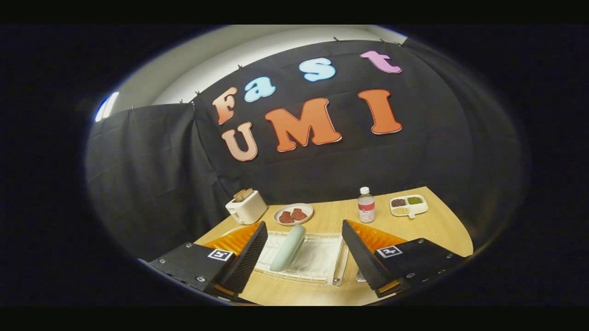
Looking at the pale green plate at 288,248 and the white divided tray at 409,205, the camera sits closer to the pale green plate.
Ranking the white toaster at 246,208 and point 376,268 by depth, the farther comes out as the white toaster at 246,208.
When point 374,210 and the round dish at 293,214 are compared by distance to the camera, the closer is point 374,210.
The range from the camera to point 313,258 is 39.4cm.
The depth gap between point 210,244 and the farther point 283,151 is 69.3cm.
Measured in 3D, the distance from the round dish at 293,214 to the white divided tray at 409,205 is 52.8cm.
